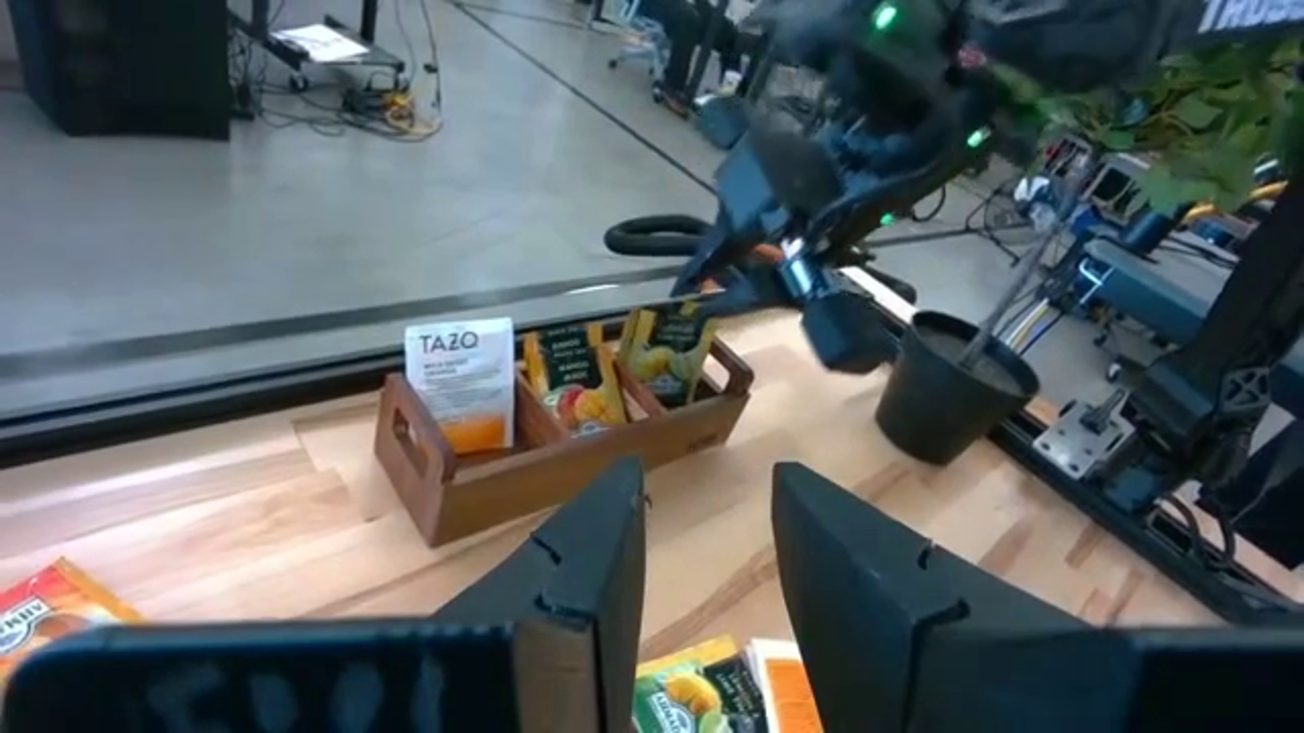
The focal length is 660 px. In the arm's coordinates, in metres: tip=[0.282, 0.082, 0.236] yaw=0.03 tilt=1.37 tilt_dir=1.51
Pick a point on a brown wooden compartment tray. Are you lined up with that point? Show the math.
Brown wooden compartment tray: pixel (502, 491)
Where the gripper would land if lowered vertically: below the picture
Error right in the picture ≈ -0.017 m
Error up in the picture ≈ 0.188 m
Picture right, in the arm's axes = (cos(yaw), sin(yaw)) = (cos(0.03), sin(0.03)) = (1.000, 0.030)
Picture up, in the arm's axes = (-sin(yaw), cos(yaw)) = (-0.030, 1.000)
Move = error right * picture right + error up * picture up = -0.017 * (1.000, 0.030) + 0.188 * (-0.030, 1.000) = (-0.023, 0.187) m
Target = tip + move = (0.282, 0.082) + (-0.023, 0.187) = (0.259, 0.269) m
Length of the move = sqrt((-0.023)^2 + 0.187^2) = 0.188 m
Lined up (within 0.02 m)? 0.188 >= 0.02, so no
